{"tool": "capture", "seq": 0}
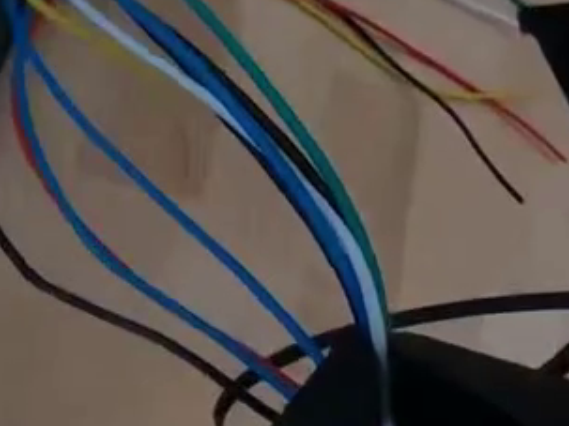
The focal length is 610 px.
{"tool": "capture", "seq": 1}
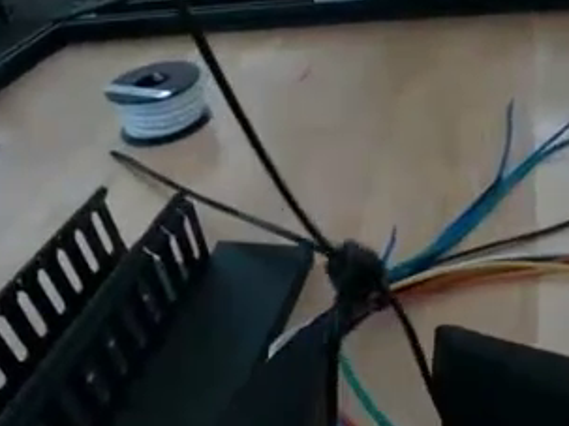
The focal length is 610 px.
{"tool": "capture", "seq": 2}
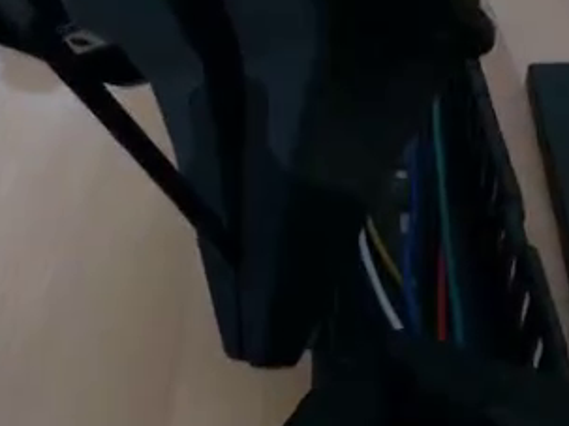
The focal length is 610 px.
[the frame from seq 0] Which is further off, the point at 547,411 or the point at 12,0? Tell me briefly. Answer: The point at 12,0 is farther.
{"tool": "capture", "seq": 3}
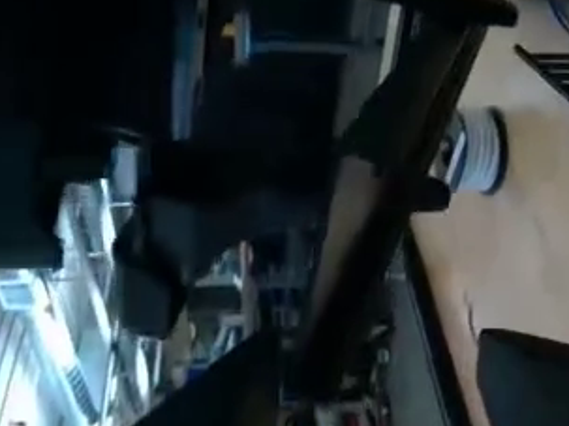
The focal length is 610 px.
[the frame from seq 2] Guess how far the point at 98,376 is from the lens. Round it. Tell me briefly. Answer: About 7in.
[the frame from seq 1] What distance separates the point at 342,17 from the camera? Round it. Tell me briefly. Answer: Close to 22in.
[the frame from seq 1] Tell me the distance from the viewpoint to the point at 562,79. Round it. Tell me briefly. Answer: Depth: 16in.
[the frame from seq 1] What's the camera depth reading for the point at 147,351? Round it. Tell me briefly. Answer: It's about 10in away.
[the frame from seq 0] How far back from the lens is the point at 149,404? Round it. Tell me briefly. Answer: Its depth is about 7in.
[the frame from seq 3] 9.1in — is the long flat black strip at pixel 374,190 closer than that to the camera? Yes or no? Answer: Yes.
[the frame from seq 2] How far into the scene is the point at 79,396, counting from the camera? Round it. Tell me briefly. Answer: 7in or so.
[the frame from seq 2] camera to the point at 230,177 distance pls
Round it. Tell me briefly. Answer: About 4in from the camera.
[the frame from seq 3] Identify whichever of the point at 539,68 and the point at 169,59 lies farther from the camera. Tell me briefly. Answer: I think the point at 539,68.
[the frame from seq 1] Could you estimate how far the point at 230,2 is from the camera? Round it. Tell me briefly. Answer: The point at 230,2 sits about 25in away.
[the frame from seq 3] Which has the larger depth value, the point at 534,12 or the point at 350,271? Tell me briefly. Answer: The point at 534,12 is more distant.
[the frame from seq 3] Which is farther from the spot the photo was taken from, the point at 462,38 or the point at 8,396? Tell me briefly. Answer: The point at 8,396 lies farther out.
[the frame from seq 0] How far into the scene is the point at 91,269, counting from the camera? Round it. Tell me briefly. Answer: About 7in.
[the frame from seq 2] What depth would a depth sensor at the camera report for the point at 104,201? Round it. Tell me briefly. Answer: Close to 10in.
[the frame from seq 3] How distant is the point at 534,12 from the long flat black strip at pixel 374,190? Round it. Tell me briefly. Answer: It comes to 13in.
